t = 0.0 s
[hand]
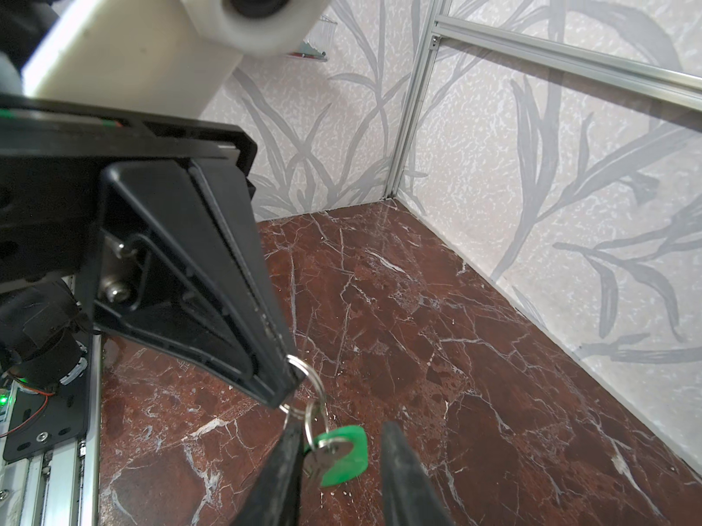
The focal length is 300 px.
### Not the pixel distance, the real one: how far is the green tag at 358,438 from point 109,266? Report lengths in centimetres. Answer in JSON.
{"value_cm": 9.5}

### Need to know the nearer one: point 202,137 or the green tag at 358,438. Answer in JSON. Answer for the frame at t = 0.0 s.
{"value": "green tag at 358,438"}

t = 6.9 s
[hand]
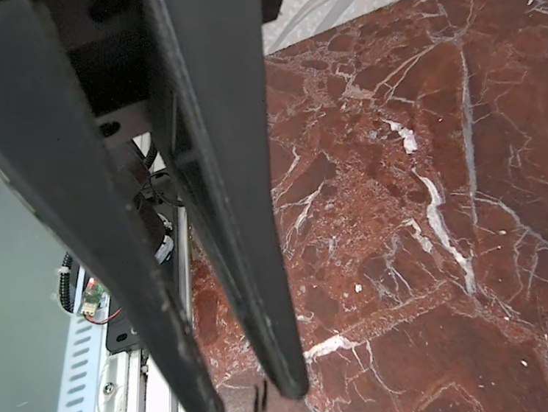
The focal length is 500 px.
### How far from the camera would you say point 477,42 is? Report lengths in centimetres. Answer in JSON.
{"value_cm": 53.8}

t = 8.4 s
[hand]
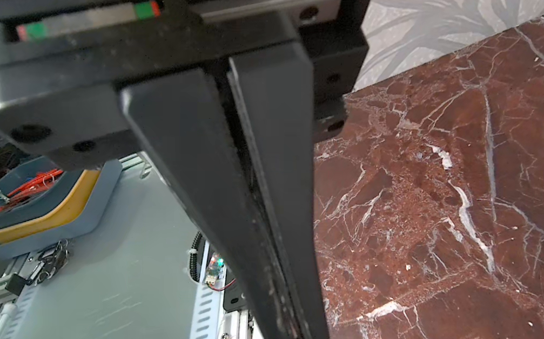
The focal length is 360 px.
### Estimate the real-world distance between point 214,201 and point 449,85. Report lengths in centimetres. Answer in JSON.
{"value_cm": 56.2}

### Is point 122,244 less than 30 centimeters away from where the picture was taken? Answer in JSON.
{"value": false}

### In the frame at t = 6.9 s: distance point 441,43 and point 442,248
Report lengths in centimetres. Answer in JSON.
{"value_cm": 25.0}

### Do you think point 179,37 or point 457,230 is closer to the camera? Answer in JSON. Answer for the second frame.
{"value": "point 179,37"}

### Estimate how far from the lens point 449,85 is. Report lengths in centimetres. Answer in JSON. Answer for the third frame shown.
{"value_cm": 54.9}

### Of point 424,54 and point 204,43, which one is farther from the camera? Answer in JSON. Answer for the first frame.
{"value": "point 424,54"}

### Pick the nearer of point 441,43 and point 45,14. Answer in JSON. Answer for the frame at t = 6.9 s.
{"value": "point 45,14"}

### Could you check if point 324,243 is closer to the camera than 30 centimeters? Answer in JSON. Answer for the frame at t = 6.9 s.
{"value": false}

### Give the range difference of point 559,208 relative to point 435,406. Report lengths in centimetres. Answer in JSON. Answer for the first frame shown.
{"value_cm": 12.9}

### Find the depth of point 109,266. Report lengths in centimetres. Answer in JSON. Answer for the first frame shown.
{"value_cm": 9.4}

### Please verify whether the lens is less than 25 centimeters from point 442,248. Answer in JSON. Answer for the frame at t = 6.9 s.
{"value": false}

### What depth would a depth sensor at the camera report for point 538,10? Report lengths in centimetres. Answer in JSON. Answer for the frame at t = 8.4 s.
{"value_cm": 62.1}

